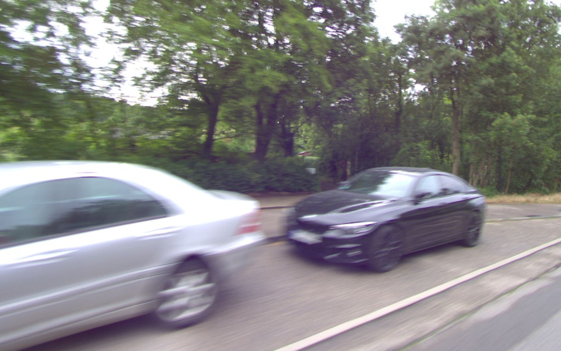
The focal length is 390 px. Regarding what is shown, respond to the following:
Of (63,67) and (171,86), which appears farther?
(63,67)

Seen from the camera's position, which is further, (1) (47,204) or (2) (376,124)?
(2) (376,124)

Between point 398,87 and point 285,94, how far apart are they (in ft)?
31.5

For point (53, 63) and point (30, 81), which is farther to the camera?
point (53, 63)

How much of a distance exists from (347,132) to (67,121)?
2211 cm

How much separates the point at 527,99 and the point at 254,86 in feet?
40.7

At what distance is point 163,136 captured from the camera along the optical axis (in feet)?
54.5

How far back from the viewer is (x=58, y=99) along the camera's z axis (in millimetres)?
14547

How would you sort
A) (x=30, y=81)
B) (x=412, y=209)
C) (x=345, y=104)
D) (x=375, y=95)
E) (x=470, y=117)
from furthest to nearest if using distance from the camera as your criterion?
(x=375, y=95) → (x=470, y=117) → (x=345, y=104) → (x=30, y=81) → (x=412, y=209)

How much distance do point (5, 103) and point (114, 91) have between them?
4.69 metres

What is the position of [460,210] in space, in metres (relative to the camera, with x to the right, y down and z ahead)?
(3.11, 0.58, 6.69)

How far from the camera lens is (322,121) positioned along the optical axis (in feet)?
100.0

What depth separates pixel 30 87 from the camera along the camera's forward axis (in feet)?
41.8

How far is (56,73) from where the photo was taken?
565 inches

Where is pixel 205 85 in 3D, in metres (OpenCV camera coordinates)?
(-2.59, -3.02, 13.47)

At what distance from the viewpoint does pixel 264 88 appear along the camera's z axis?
13.6 meters

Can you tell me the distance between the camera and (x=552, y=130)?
62.6 ft

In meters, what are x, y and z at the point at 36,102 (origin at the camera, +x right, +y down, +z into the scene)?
(-7.92, -2.28, 12.66)

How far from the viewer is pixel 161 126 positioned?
16502mm

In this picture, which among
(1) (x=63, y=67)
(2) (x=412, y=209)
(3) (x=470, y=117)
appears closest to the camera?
(2) (x=412, y=209)

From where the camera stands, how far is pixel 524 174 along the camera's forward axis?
20.3 m

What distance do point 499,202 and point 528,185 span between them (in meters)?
8.85

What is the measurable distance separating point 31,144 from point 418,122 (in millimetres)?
22069
